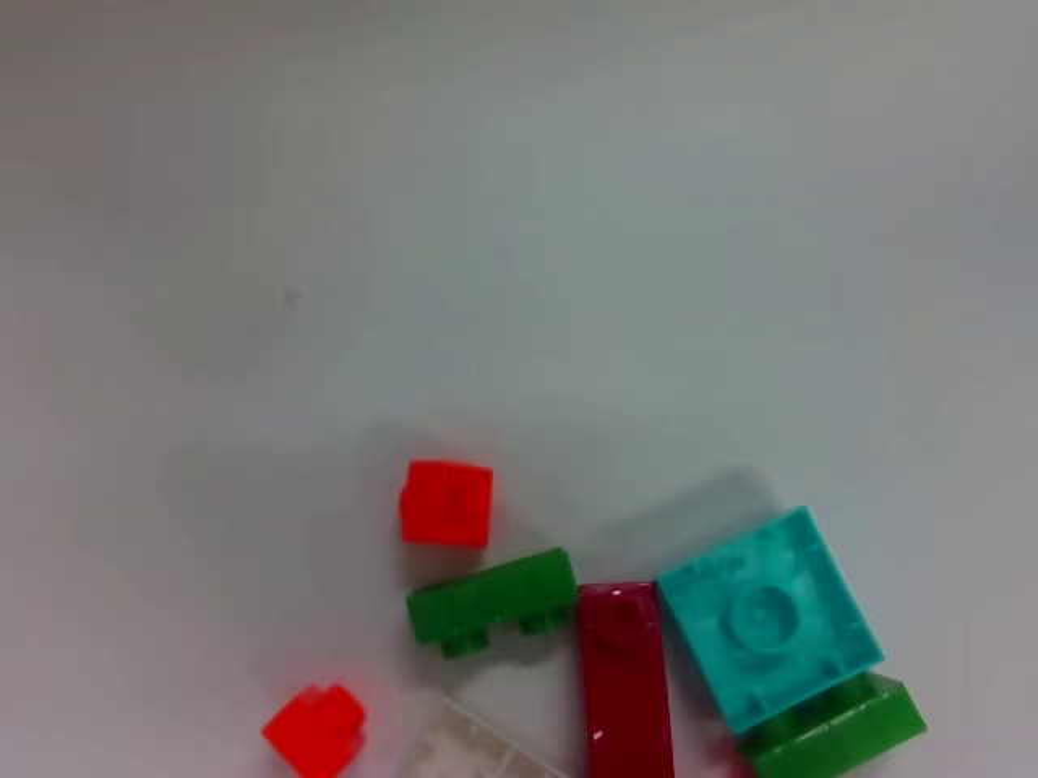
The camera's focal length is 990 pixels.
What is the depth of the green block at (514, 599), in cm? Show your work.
True span ≈ 3.1 cm
Edges: (414, 630), (574, 582)
Span in pixels = √((574 − 414)² + (630 − 582)²) = 167 px
Depth = focal length × true span ÷ span in pixels = 990 × 3.1 ÷ 167 = 18.4 cm
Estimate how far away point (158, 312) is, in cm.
20.6
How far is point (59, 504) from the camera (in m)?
0.200
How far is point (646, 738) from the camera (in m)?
0.184
